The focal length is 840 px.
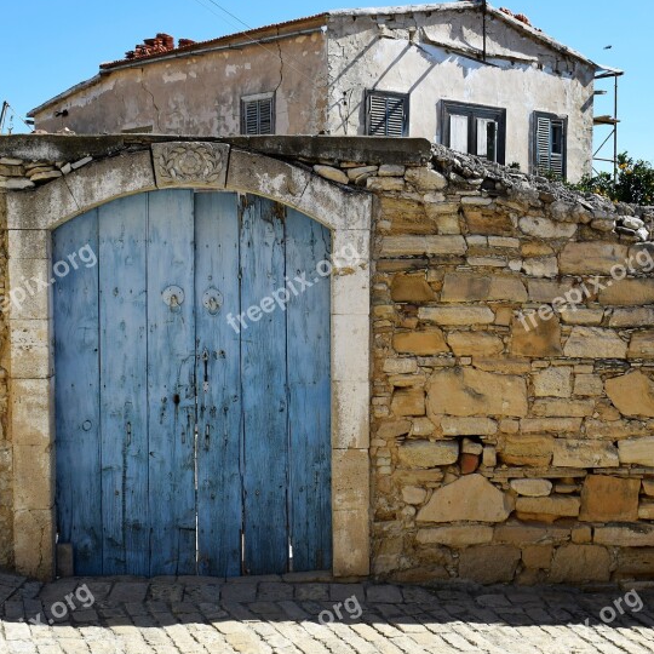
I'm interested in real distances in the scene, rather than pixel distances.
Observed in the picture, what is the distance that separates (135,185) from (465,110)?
839cm

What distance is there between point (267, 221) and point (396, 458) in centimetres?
160

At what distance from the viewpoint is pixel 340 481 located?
4.93 m

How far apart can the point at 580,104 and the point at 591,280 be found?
947 cm

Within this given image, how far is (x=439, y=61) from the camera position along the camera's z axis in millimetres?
11922

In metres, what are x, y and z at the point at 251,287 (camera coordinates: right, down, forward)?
(-0.45, -0.24, 5.05)

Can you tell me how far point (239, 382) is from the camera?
507 centimetres

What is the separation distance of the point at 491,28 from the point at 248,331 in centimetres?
907

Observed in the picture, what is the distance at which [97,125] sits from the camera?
13327 mm

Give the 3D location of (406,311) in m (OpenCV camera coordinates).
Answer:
(0.46, -0.09, 4.95)

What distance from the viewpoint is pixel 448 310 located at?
4941 mm

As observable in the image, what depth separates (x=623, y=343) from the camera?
5031 millimetres

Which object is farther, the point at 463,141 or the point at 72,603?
the point at 463,141

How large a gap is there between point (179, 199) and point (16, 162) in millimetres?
931

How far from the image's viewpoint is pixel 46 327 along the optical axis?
15.8 feet

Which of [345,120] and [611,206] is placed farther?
[345,120]

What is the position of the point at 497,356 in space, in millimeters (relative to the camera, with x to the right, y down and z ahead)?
(1007, 176, 5004)

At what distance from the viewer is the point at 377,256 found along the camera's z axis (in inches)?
194

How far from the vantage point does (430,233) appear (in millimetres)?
4954

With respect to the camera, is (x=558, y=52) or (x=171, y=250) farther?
(x=558, y=52)

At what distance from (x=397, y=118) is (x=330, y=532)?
7762 mm
